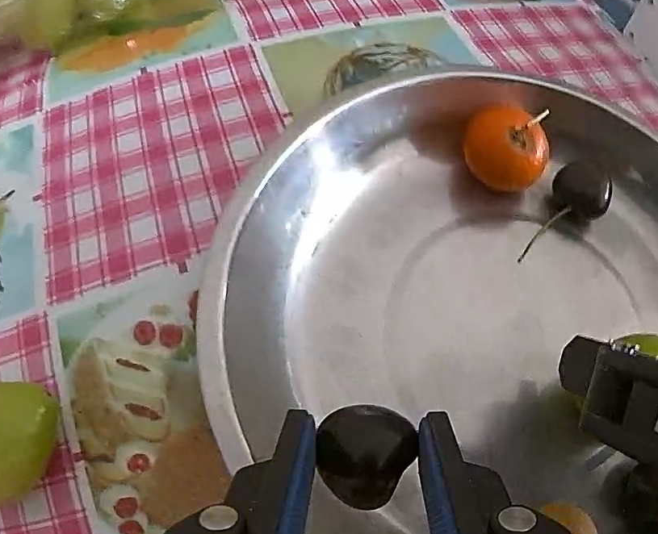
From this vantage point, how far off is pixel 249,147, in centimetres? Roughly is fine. 22 centimetres
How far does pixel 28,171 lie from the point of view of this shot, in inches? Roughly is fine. 9 inches
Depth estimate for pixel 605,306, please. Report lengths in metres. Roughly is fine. 0.19 metres
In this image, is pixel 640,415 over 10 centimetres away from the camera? no
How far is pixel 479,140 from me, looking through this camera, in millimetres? 195 millimetres
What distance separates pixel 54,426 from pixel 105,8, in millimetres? 241 millimetres
